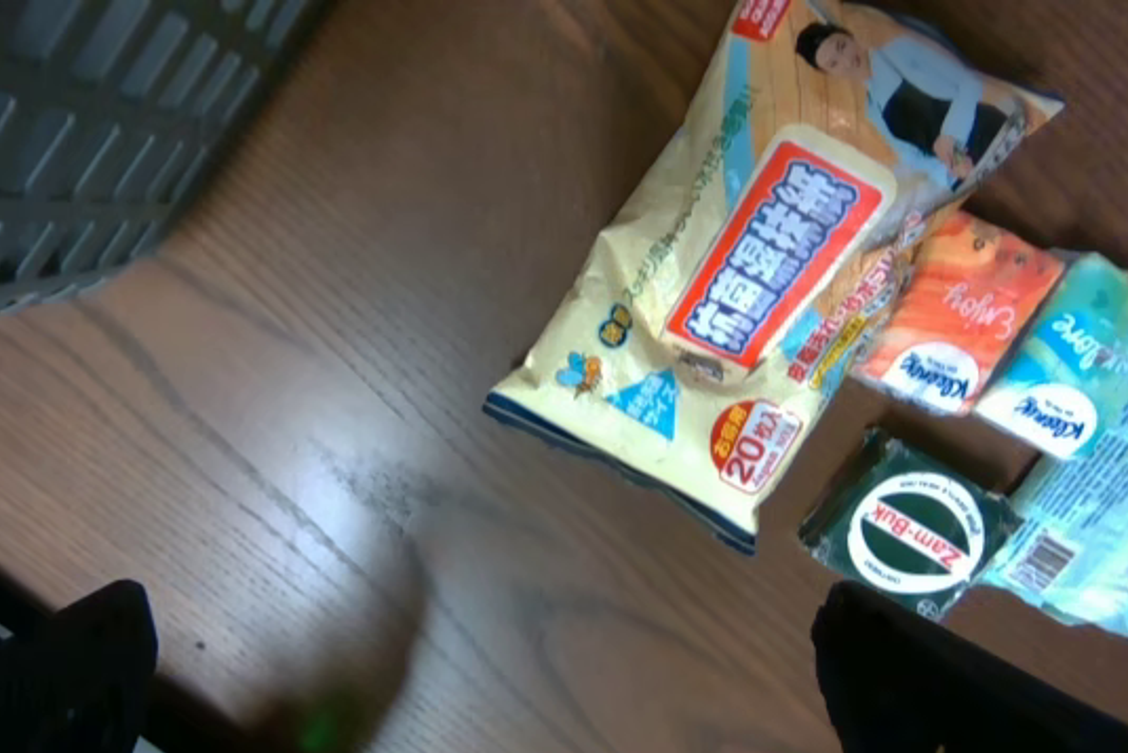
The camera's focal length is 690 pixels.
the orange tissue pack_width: 2 inches
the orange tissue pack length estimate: 3 inches
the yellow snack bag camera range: 10 inches
